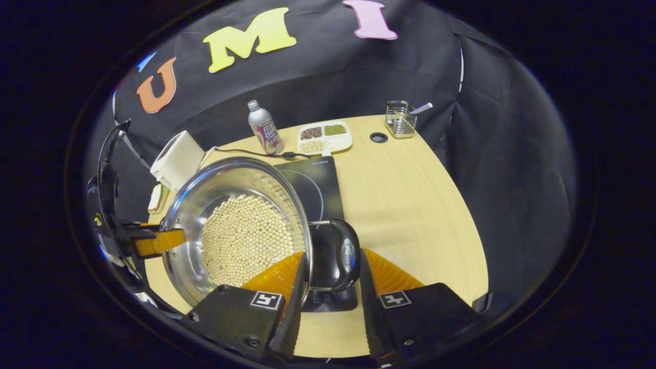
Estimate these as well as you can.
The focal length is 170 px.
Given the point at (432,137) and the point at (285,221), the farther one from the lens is the point at (432,137).
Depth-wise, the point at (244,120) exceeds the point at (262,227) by 36.1 centimeters.
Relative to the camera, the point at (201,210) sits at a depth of 22.5 centimeters.
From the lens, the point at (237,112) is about 53.2 centimeters away.
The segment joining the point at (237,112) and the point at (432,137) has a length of 100.3 centimeters.
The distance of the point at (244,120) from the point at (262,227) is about 59.3 centimeters.
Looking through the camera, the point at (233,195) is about 23.9 centimeters away.
